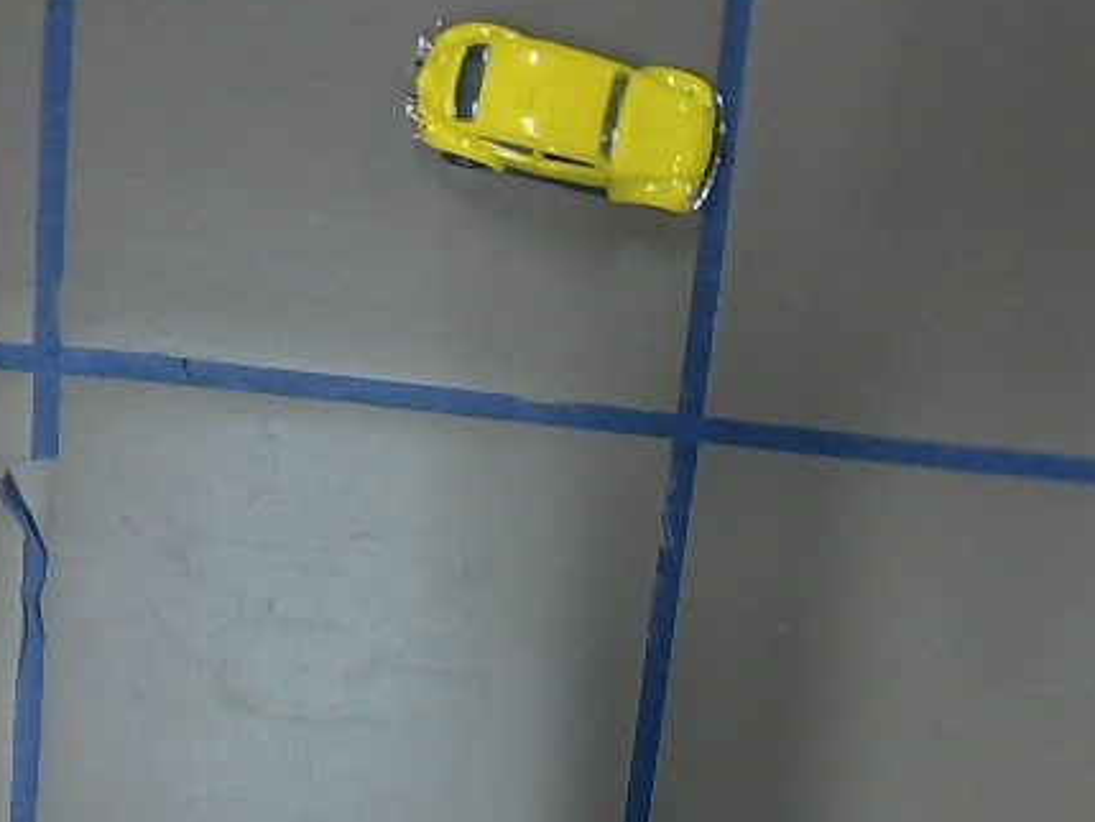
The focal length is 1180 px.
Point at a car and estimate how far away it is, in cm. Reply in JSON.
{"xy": [504, 100], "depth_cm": 40.3}
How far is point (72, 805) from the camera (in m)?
0.47
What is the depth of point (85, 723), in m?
0.47
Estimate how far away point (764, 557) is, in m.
0.47
